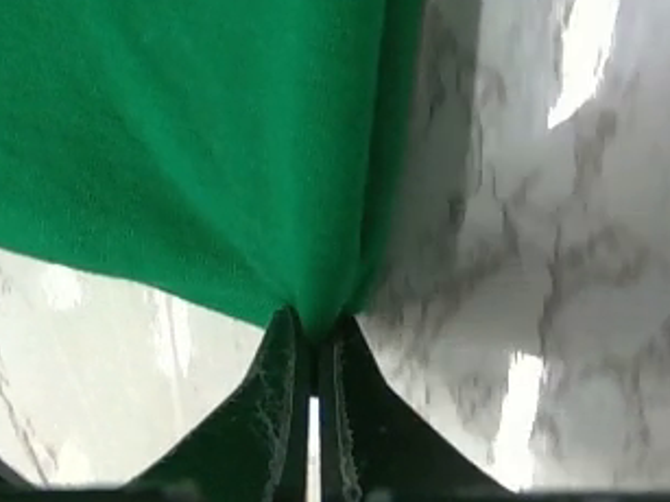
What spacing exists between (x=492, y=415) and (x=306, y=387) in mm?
48

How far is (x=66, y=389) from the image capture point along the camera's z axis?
249 mm

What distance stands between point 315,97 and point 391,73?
1.2 cm

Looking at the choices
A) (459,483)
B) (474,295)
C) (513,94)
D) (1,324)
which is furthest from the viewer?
(1,324)

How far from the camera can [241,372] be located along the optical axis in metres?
0.19

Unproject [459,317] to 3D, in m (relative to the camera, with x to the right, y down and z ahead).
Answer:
(0.020, 0.011, 0.140)

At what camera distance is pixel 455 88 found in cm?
12.0

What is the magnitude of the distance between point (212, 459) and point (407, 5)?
67 millimetres

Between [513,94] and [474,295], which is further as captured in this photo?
[474,295]

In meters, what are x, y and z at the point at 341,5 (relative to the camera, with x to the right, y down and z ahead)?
(0.001, -0.033, 0.113)

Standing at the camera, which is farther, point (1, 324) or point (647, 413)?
point (1, 324)

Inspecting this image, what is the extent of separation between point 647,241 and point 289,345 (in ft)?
0.17

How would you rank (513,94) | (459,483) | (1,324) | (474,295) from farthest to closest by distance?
(1,324)
(474,295)
(513,94)
(459,483)

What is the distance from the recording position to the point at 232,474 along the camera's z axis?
8.1cm

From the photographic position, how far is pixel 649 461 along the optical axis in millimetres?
130

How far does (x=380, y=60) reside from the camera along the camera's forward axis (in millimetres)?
121

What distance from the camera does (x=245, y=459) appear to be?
0.282ft

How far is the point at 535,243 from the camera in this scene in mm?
124

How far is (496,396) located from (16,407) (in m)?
0.19

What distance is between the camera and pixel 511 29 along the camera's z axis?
4.36 inches

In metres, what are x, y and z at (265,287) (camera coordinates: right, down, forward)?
(-0.012, 0.006, 0.144)

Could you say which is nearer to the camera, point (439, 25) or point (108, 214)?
point (439, 25)

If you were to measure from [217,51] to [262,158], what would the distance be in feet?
0.06
